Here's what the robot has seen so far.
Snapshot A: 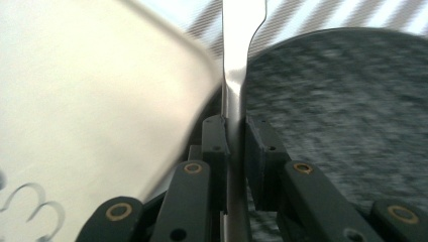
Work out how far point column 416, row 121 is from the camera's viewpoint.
12.6 cm.

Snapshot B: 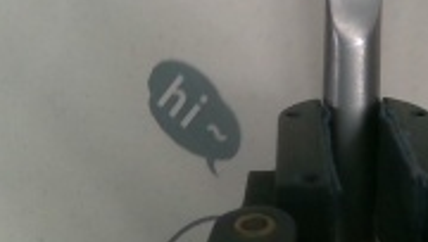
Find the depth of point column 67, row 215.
15.3 cm.

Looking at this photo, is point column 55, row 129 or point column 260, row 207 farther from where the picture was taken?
Point column 55, row 129.

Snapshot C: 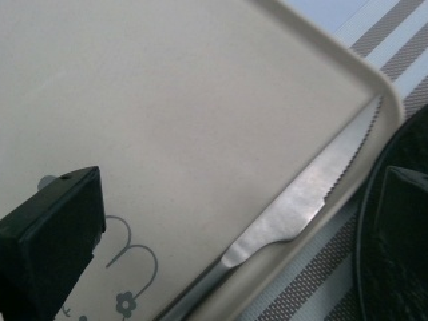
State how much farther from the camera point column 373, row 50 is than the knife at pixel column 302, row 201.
2.5 cm.

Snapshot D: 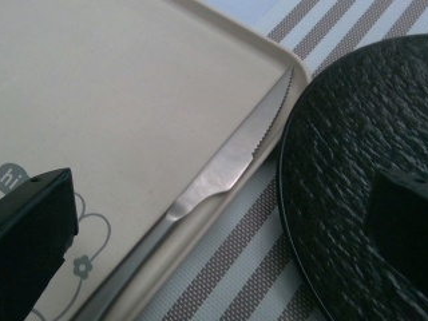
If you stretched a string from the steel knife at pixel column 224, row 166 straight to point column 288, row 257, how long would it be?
6.3 cm.

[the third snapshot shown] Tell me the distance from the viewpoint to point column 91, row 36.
20.1 cm.

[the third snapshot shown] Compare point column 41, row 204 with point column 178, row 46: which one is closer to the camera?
Point column 41, row 204.

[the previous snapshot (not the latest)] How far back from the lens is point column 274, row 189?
16.3 cm.

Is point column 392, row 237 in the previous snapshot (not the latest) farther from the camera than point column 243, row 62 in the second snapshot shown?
No.

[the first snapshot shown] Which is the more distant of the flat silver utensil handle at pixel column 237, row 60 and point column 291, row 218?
The flat silver utensil handle at pixel column 237, row 60.

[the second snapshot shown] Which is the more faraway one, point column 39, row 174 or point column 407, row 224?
Point column 39, row 174.

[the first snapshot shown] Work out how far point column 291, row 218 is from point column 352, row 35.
11.9 cm.

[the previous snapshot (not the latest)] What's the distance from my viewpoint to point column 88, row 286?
15.5 cm.

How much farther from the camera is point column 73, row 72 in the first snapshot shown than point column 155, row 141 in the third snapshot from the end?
3.1 cm.

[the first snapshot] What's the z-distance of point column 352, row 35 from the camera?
13.1 cm.

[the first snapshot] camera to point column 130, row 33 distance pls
17.3 cm.

